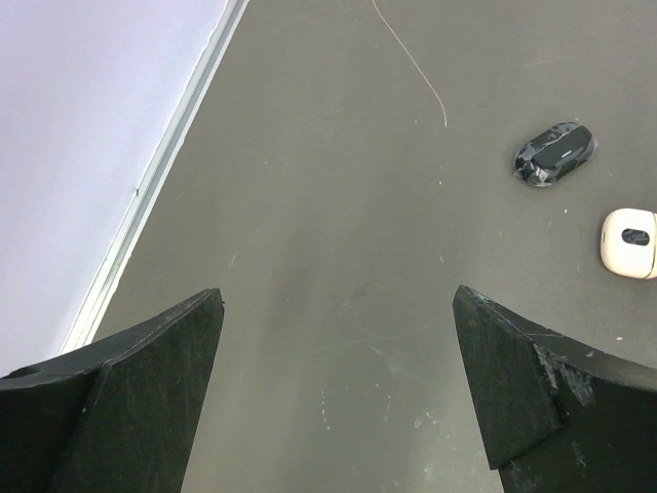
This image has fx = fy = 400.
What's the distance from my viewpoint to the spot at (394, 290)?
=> That's 32.8 cm.
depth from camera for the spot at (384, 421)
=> Depth: 30.2 cm.
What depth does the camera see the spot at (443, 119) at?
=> Looks like 36.6 cm.
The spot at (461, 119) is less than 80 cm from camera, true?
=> yes
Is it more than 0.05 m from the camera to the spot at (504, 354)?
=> yes
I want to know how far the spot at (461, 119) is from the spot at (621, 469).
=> The distance is about 34.4 cm.
